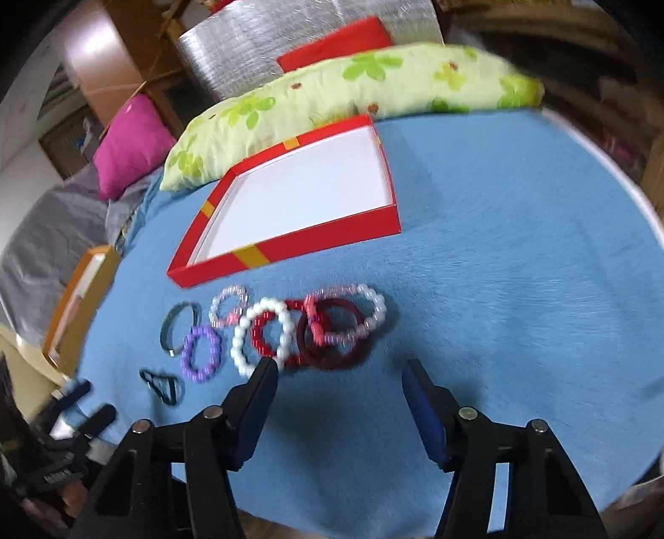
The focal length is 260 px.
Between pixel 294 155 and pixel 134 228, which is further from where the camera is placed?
pixel 134 228

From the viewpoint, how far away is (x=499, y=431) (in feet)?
0.201

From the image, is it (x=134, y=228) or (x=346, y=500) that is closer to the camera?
(x=346, y=500)

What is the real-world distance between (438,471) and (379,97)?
1.532ft

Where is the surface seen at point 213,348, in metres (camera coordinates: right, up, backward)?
(-0.104, -0.067, -0.204)

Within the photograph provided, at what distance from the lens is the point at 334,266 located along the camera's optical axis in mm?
217

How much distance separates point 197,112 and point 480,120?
113.7 centimetres

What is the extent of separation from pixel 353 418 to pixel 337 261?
0.411 ft

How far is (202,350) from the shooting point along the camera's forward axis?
216 millimetres

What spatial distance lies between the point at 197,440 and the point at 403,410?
0.382 feet

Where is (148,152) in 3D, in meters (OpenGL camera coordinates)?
(-0.653, 0.440, -0.692)

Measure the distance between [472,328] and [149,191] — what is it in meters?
0.889

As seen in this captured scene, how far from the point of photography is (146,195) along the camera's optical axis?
25.36 inches

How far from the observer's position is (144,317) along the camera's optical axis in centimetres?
29.9

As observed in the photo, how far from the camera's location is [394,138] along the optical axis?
0.342 metres

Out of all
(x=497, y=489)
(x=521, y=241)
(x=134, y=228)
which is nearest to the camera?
(x=497, y=489)

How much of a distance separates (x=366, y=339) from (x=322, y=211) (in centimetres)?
15.0

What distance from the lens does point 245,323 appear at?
20.5cm

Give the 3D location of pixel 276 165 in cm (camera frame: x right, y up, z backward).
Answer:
(-9.4, 17.8, -40.9)

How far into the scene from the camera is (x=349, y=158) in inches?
12.85

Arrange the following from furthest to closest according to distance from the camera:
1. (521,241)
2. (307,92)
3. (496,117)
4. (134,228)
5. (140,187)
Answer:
1. (140,187)
2. (134,228)
3. (307,92)
4. (496,117)
5. (521,241)

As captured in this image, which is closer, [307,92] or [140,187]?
[307,92]

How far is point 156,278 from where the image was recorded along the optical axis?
0.352 metres
